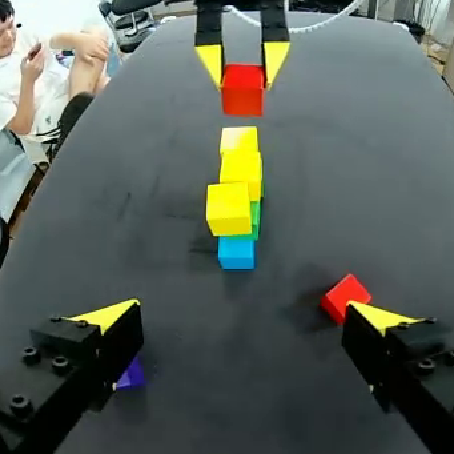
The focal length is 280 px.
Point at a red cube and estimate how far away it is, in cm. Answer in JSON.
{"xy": [242, 91], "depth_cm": 19.3}
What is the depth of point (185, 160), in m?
0.352
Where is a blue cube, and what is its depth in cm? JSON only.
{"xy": [236, 250], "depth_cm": 24.4}
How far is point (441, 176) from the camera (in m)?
0.301
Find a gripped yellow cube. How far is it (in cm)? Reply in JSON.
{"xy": [238, 137], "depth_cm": 23.7}
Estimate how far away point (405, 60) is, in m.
0.458
